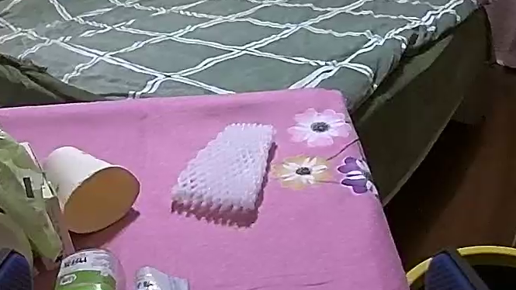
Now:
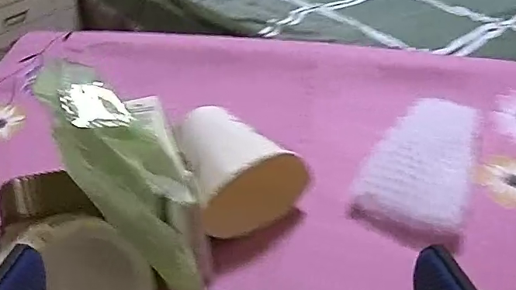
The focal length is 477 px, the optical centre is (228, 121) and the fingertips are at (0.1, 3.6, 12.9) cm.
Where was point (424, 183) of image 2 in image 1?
[227, 180]
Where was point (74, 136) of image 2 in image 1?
out of view
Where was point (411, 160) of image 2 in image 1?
[218, 166]
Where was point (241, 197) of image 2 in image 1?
[88, 200]
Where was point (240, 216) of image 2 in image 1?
[91, 217]
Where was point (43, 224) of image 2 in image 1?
out of view
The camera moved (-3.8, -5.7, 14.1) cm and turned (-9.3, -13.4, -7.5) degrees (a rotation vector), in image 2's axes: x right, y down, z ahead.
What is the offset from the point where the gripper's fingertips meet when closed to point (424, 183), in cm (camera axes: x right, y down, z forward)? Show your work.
Same point in image 1: (227, 180)
Lens distortion: too large to triangulate
Depth ≈ 32.3 cm
Right of the camera ≈ 14.3 cm
Down from the camera ≈ 4.5 cm
From the fingertips = (right, down, depth) - fingertips = (14.3, 4.5, 32.3) - (0.1, 3.6, 12.9) = (14.2, 0.9, 19.4) cm
Between the fingers? no
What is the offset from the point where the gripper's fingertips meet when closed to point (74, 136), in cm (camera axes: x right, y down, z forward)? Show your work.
Same point in image 1: out of view, so can't triangulate
Depth ≈ 18.7 cm
Right of the camera ≈ -6.2 cm
Down from the camera ≈ 0.6 cm
From the fingertips = (right, down, depth) - fingertips = (-6.2, 0.6, 18.7) - (0.1, 3.6, 12.9) = (-6.3, -3.0, 5.8) cm
Between the fingers? no
